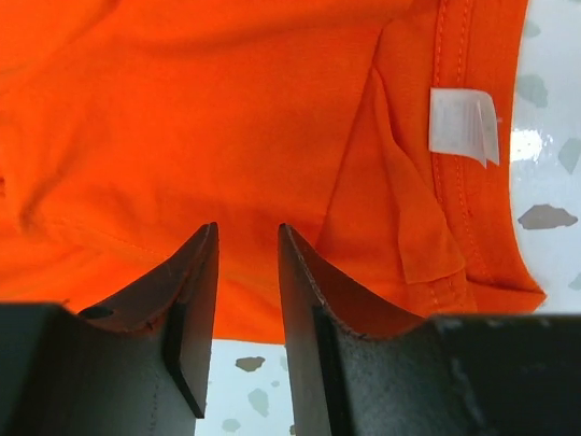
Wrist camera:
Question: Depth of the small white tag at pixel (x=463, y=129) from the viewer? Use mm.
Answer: 170 mm.

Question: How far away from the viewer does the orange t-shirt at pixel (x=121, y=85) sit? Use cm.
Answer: 19.6 cm.

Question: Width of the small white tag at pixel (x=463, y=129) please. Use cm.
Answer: 2.6 cm.

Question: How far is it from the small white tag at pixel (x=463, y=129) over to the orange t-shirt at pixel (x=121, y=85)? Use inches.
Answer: 5.9 in.

